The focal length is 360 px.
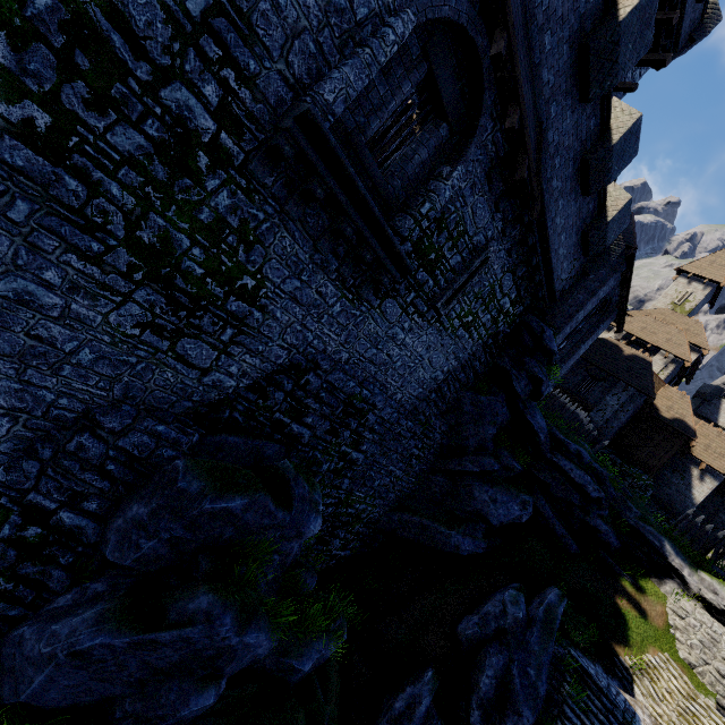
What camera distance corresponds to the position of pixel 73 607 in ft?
20.1

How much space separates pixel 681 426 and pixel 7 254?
33.4 metres

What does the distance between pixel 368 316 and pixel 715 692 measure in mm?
22900

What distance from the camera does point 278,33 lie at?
524 centimetres

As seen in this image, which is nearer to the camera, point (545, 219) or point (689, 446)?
point (545, 219)

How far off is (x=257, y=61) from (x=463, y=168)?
507 centimetres

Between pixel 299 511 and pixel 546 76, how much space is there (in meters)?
11.1

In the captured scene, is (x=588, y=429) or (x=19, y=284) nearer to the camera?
(x=19, y=284)

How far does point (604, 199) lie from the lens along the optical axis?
12.4 meters

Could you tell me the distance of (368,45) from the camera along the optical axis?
5863 millimetres

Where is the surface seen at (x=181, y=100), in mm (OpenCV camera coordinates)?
(-2516, -3651, 5047)

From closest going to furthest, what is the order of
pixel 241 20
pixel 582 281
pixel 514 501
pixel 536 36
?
pixel 241 20, pixel 536 36, pixel 582 281, pixel 514 501

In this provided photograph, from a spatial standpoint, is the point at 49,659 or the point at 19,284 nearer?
the point at 19,284

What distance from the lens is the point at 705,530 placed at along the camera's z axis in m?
19.7

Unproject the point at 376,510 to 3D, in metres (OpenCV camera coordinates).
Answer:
(0.57, 5.96, 14.61)

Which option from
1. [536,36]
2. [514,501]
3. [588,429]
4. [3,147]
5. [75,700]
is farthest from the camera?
[588,429]

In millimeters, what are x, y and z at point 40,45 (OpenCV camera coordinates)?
(-3647, -3582, 4102)

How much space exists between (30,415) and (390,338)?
7.97 metres

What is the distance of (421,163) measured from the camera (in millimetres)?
8320

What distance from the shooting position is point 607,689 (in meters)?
13.1

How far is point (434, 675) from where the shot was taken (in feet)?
39.9

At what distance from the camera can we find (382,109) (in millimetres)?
7082

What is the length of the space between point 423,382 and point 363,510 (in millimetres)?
5482
